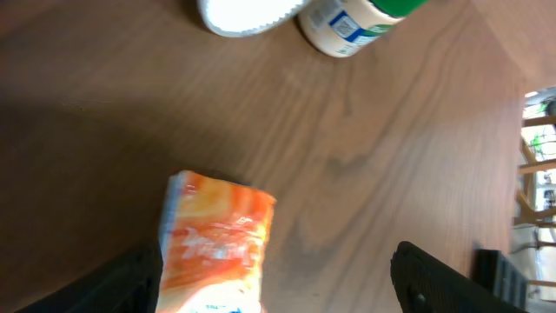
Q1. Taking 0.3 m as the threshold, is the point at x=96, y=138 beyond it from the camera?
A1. No

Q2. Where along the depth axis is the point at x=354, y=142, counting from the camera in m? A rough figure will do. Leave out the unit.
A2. 0.23

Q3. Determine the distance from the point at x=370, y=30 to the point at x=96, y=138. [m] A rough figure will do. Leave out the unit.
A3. 0.19

